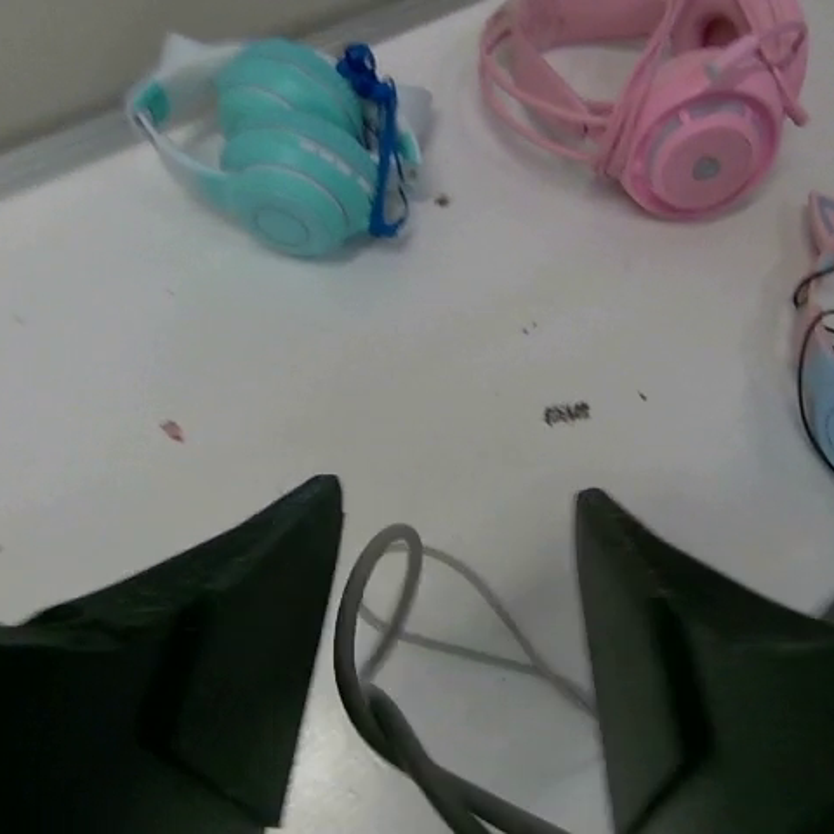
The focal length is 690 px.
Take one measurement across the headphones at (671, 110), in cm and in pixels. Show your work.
Physical size ≈ 20.0 cm
Edges: (494, 110), (803, 110)
Size in the image = 803 − 494 = 309 px
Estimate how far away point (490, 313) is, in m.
0.424
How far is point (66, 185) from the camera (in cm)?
43.2
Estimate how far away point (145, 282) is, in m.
0.410
